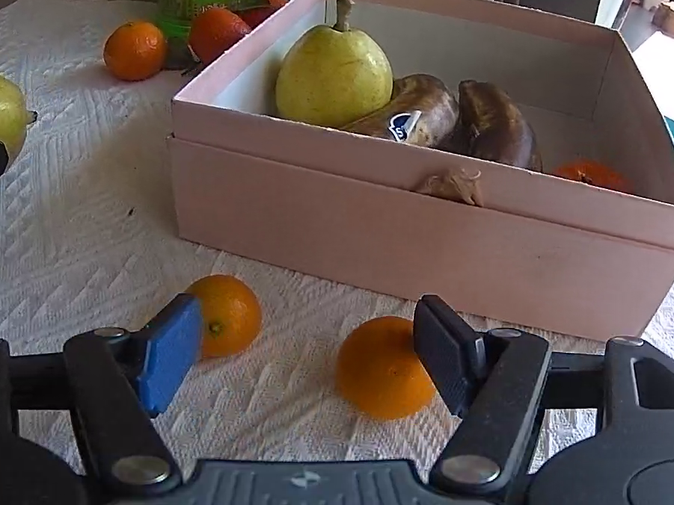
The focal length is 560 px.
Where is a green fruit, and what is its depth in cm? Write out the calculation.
Position in the image: (334, 76)
Edges: (277, 106), (375, 42)
Span in the image = √((375 − 277)² + (106 − 42)²) = 117 px
True span ≈ 5.9 cm
Depth = focal length × true span / span in the image = 560 × 5.9 / 117 = 28.2 cm
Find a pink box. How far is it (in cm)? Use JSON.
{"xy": [550, 252], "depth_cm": 17.9}
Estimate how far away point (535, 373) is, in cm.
7.6
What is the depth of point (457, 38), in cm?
34.0
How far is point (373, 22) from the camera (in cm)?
35.2
